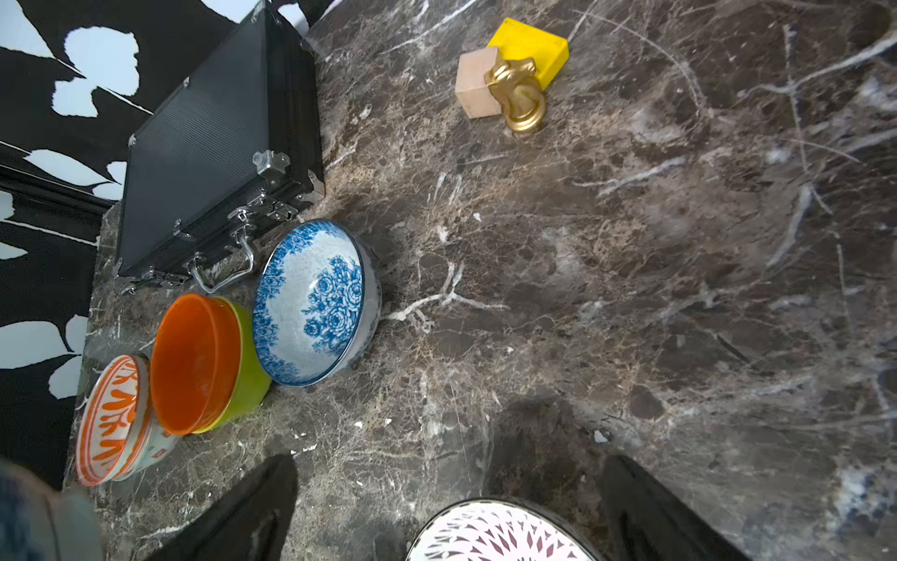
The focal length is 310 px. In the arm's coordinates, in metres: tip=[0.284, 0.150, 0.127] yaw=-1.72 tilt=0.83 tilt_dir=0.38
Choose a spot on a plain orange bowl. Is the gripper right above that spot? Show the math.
Plain orange bowl: pixel (194, 364)
Spot straight below the gripper: (537, 417)
Error right in the picture ≈ -0.308 m
Error up in the picture ≈ 0.028 m
Picture right, in the arm's axes = (cos(yaw), sin(yaw)) = (cos(-1.72), sin(-1.72)) = (-0.149, -0.989)
Picture up, in the arm's axes = (-sin(yaw), cos(yaw)) = (0.989, -0.149)
Move = error right · picture right + error up · picture up = -0.308 · (-0.149, -0.989) + 0.028 · (0.989, -0.149) = (0.074, 0.300) m
New position = tip + move = (0.284, 0.150) + (0.074, 0.300) = (0.358, 0.450) m
Distance to move = √(0.074² + 0.300²) = 0.309 m
Lined up (within 0.02 m)? 0.309 ≥ 0.02, so no
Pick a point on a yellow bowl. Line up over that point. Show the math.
Yellow bowl: pixel (249, 384)
Spot straight below the gripper: (537, 417)
Error right in the picture ≈ -0.231 m
Error up in the picture ≈ 0.014 m
Picture right, in the arm's axes = (cos(yaw), sin(yaw)) = (cos(-1.72), sin(-1.72)) = (-0.149, -0.989)
Picture up, in the arm's axes = (-sin(yaw), cos(yaw)) = (0.989, -0.149)
Move = error right · picture right + error up · picture up = -0.231 · (-0.149, -0.989) + 0.014 · (0.989, -0.149) = (0.048, 0.226) m
New position = tip + move = (0.284, 0.150) + (0.048, 0.226) = (0.332, 0.376) m
Distance to move = √(0.048² + 0.226²) = 0.231 m
Already lined up (within 0.02 m)? 0.231 ≥ 0.02, so no
